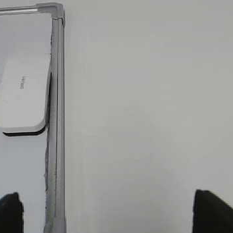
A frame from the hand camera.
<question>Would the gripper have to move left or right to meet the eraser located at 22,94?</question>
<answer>Left</answer>
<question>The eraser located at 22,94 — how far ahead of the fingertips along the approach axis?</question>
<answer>11.7 inches</answer>
